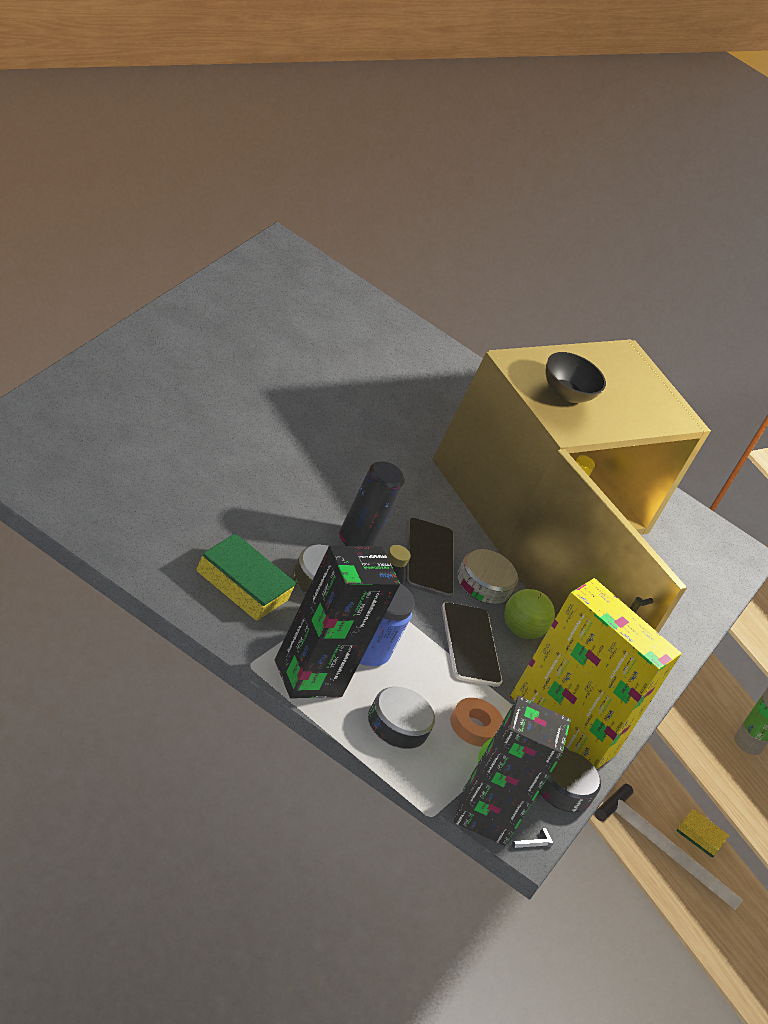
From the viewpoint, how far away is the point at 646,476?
3.376 metres

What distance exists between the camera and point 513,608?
307.3 centimetres

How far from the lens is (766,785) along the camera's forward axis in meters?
4.040

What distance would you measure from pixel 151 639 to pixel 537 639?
1.241m

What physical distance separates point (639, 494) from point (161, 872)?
3.536 ft

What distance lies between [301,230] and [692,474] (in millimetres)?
1141

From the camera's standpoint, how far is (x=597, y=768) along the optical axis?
2.956 metres

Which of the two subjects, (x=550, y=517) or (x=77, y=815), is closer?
(x=550, y=517)

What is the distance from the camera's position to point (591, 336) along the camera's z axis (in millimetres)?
5544

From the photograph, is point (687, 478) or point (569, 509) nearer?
point (569, 509)

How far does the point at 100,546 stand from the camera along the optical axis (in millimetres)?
2926

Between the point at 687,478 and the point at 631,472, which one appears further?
the point at 687,478

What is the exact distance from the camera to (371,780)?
2815 millimetres

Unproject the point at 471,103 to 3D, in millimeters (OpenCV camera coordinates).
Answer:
(251, -1170, 6235)

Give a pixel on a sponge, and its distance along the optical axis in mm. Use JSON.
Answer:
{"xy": [245, 576], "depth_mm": 2933}

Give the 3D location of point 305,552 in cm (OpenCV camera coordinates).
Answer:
(-10.9, 5.6, 301.5)

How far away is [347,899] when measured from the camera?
12.667ft

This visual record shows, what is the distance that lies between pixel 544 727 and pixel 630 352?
85.1 cm

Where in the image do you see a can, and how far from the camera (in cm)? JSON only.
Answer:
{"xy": [401, 717], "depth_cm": 284.1}
